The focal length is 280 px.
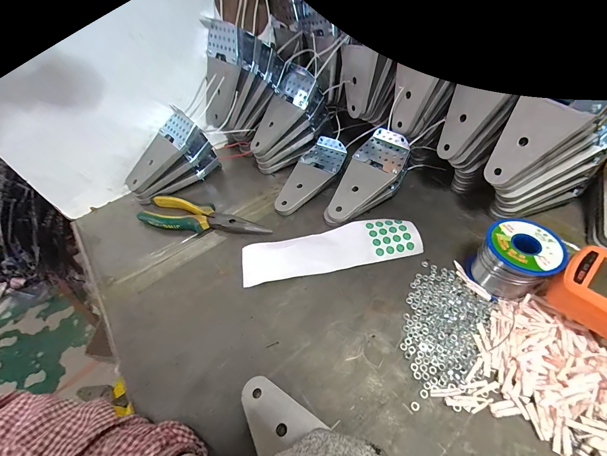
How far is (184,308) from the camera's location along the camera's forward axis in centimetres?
32.0

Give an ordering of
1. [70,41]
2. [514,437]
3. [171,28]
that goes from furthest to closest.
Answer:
1. [171,28]
2. [70,41]
3. [514,437]

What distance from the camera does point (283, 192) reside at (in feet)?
1.36

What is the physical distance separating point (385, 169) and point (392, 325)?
0.646 ft

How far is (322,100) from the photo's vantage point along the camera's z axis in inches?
17.08

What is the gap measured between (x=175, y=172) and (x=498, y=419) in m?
0.47

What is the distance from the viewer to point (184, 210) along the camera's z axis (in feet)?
1.40

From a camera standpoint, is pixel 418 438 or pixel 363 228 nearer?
pixel 418 438

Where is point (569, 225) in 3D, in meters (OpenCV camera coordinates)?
(0.340, -0.003, 0.360)

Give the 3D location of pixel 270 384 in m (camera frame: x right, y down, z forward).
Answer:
(-0.030, 0.144, 0.258)

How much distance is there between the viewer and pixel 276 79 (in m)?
0.44

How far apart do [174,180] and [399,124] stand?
0.34 metres

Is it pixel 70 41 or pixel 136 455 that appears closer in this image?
pixel 136 455

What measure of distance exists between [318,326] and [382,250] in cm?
12.0

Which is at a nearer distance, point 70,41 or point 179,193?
point 70,41

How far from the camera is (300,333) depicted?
294 millimetres

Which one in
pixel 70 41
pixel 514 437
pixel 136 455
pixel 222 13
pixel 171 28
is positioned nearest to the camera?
pixel 136 455

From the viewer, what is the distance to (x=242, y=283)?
13.18 inches

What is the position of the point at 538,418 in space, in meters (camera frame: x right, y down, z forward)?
(0.193, 0.156, 0.231)

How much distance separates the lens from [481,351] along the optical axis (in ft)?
0.87

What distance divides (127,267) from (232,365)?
19.6 centimetres

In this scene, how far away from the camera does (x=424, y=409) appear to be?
245 millimetres

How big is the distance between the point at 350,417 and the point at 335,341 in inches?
2.55
